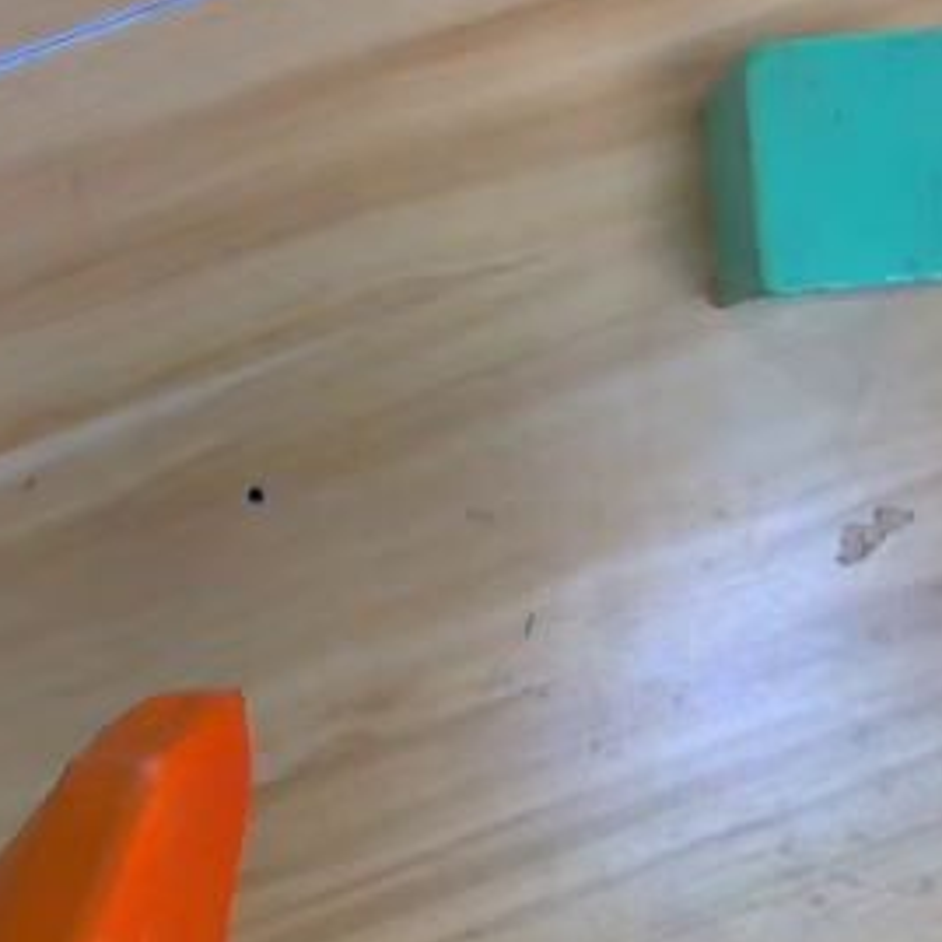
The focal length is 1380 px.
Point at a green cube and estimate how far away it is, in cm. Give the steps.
Pixel: (845, 141)
Edges: (839, 35), (862, 289)
Size in the image = √((862 - 839)² + (289 - 35)²) = 255 px
True size ≈ 4.1 cm
Depth = focal length · true size / size in the image = 1380 · 4.1 / 255 = 22.2 cm
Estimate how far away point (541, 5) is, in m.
0.255
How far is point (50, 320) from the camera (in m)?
0.258
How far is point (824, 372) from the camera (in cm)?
27.2
